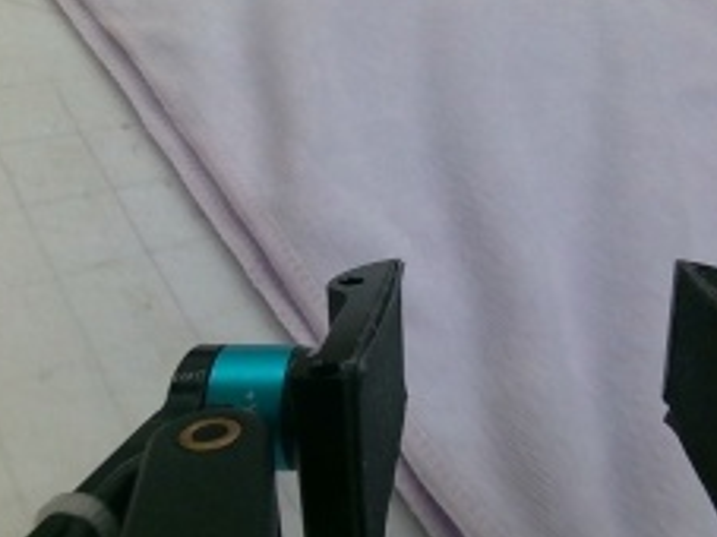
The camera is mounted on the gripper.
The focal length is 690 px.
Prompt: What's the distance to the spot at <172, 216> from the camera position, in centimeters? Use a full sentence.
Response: Looking through the camera, the spot at <172, 216> is about 18.1 cm away.

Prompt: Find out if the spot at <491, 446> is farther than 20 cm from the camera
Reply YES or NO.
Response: NO

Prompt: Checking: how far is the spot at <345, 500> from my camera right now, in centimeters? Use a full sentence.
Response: In camera coordinates, the spot at <345, 500> has a depth of 7.4 cm.

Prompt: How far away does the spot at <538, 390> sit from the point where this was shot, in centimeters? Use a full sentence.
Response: In camera coordinates, the spot at <538, 390> has a depth of 16.3 cm.

